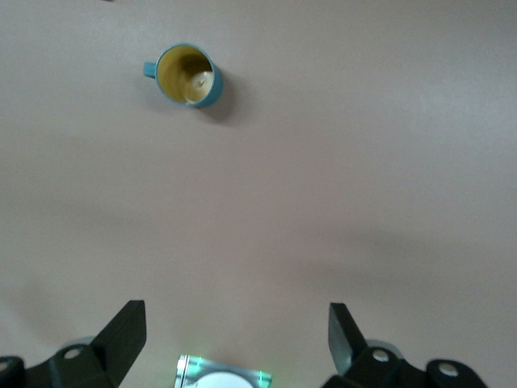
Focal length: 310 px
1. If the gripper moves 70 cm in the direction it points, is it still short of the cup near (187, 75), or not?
No.
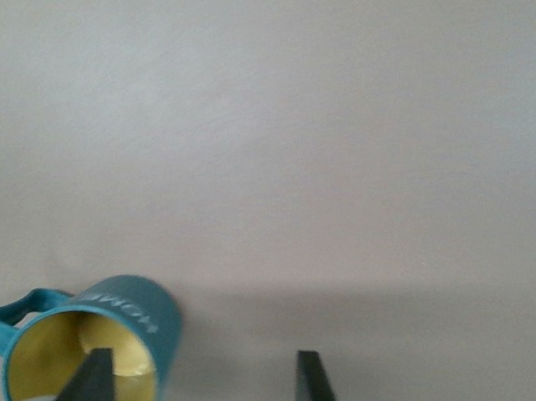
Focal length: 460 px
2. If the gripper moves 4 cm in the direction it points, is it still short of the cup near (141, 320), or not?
Yes.
